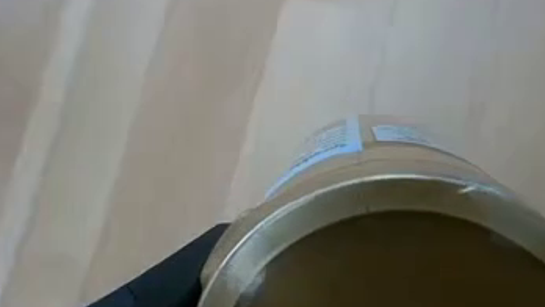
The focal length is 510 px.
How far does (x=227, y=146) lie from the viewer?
21.6cm

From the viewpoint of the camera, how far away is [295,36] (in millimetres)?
215

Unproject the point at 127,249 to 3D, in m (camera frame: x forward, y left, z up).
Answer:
(0.218, 0.060, -0.041)

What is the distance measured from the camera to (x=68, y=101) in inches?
8.97

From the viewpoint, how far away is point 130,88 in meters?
0.224

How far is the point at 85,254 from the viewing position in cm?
22.1

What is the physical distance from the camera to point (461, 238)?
2.66 inches

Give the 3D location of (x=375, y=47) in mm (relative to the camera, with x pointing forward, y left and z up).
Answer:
(210, -43, 44)

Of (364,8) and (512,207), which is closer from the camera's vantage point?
(512,207)

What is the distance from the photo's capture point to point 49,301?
0.727ft

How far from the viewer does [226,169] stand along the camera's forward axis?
0.215m

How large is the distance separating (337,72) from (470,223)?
0.151m

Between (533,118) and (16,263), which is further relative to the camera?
(16,263)

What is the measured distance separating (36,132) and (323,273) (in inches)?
7.61

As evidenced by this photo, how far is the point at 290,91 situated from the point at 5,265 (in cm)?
14.2
